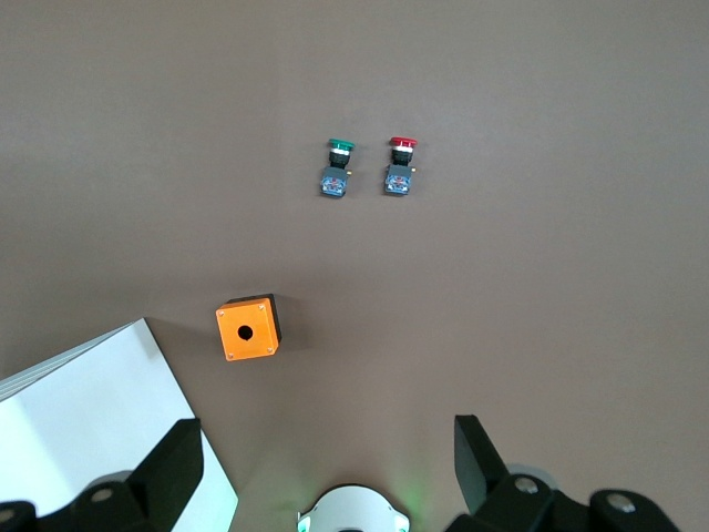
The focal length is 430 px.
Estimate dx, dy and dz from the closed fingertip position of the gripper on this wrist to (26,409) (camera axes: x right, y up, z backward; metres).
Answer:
(-0.307, -0.076, -0.244)

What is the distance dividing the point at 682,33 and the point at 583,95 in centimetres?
15.2

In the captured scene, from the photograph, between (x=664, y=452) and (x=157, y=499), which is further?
(x=664, y=452)

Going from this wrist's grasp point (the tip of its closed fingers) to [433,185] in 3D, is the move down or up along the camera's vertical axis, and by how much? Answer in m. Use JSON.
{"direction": "up", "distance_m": 0.182}

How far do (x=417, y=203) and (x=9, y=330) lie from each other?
67.8 cm

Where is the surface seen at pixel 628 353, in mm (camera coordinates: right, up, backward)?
(433, -136, -678)

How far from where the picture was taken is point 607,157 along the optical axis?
24.62 inches

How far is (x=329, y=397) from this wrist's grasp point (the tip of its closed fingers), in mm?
555

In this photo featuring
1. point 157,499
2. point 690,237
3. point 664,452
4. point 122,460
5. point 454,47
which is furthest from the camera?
point 664,452

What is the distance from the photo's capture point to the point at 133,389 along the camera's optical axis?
572 mm

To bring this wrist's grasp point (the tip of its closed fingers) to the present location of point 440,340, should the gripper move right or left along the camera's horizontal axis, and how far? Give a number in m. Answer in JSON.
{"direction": "right", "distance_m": 0.142}

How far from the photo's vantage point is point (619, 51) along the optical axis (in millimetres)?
599

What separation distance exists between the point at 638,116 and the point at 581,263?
0.224m

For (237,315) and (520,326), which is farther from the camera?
(520,326)

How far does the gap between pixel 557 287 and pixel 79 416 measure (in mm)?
659

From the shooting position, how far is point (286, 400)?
699 mm

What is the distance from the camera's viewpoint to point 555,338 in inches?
26.59

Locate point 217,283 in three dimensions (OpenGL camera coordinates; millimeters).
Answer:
(-216, -24, -665)

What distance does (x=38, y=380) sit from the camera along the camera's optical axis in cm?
43.3

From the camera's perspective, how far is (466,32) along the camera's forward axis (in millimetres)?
598

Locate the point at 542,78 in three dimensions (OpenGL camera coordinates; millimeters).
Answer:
(264, 271, -607)

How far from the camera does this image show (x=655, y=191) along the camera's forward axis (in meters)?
0.633

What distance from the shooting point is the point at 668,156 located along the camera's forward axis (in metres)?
0.624

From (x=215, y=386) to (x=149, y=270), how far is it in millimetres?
212

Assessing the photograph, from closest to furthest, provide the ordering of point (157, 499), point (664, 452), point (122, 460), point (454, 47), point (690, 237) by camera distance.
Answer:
1. point (157, 499)
2. point (122, 460)
3. point (454, 47)
4. point (690, 237)
5. point (664, 452)

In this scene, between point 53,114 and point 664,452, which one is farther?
point 664,452

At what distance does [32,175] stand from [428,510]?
831 millimetres
